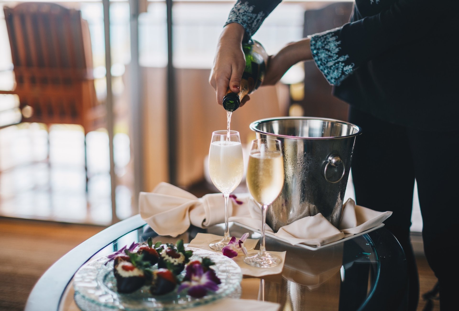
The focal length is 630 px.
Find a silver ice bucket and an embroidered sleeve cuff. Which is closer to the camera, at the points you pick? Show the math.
Silver ice bucket: pixel (310, 166), depth ≈ 104.6 cm
Embroidered sleeve cuff: pixel (331, 56), depth ≈ 123.9 cm
Depths: 104.6 < 123.9
Closer to the camera: silver ice bucket
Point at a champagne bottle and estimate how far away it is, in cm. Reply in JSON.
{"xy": [248, 74], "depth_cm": 124.6}
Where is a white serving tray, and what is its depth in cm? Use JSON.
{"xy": [308, 246], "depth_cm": 103.8}
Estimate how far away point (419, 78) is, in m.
1.22
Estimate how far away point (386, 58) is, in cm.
126.1
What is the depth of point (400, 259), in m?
1.05
